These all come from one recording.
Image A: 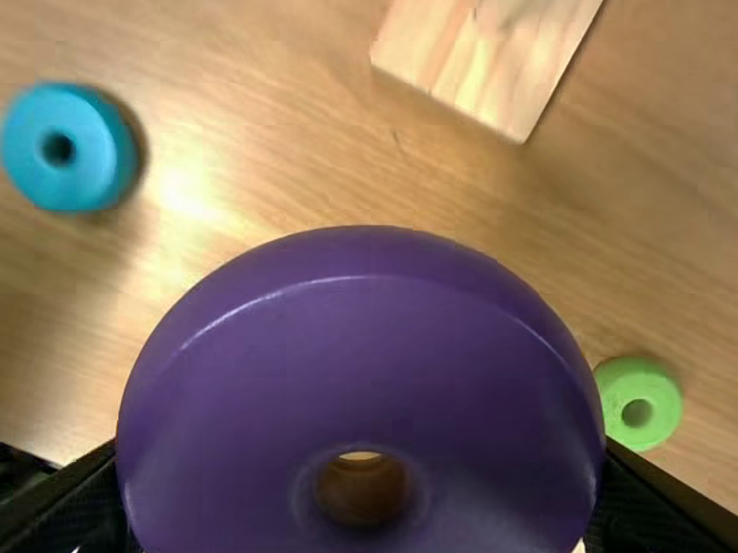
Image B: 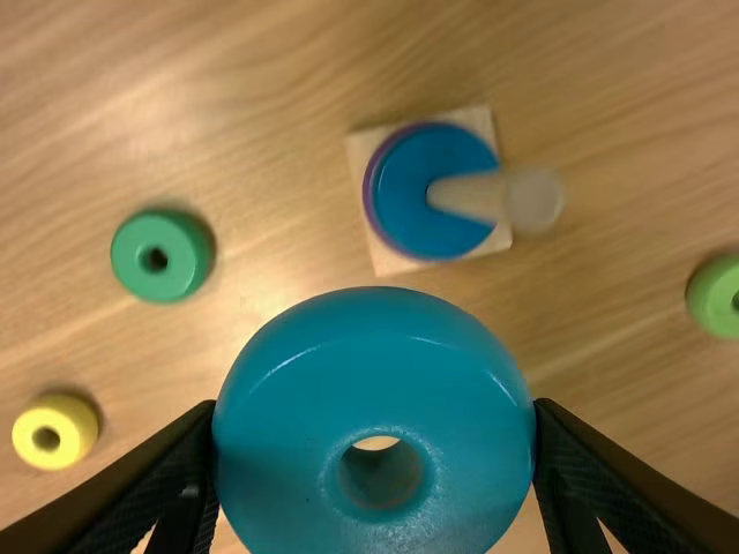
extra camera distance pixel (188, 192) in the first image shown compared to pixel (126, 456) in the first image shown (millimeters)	189
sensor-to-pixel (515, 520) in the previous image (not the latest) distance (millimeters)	81
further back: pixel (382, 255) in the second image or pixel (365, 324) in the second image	pixel (382, 255) in the second image
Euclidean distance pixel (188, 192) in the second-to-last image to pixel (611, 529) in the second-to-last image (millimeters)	240
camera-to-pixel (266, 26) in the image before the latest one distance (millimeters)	244
